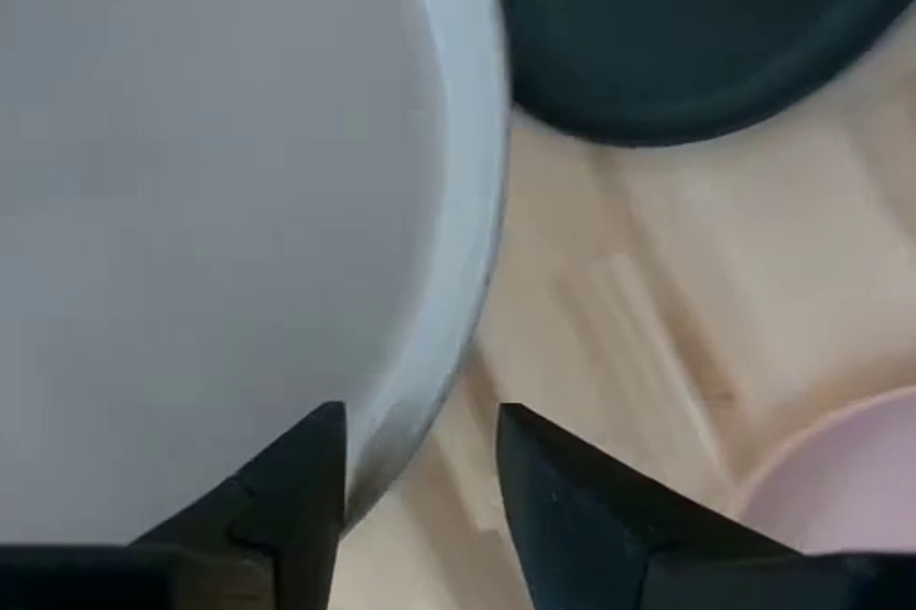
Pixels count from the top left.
**Question:** Would it be wrong to say the part of the white plate at (141, 218) is in the right half of the picture?
**Answer:** Yes

**Question:** To centre the white plate at (141, 218) in a zoomed-in view, which direction should the view window pan, right or left?
**Answer:** Left

